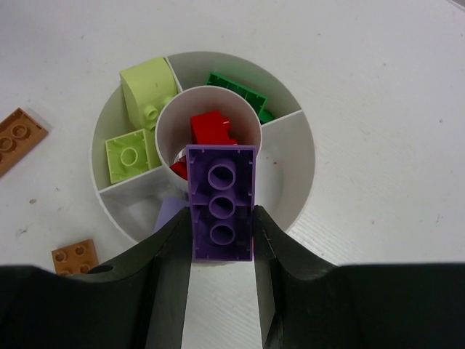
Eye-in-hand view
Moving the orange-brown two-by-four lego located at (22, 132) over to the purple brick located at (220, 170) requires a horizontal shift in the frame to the right.
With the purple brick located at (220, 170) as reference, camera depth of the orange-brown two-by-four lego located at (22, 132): farther.
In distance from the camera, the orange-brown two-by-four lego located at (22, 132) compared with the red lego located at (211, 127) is farther.
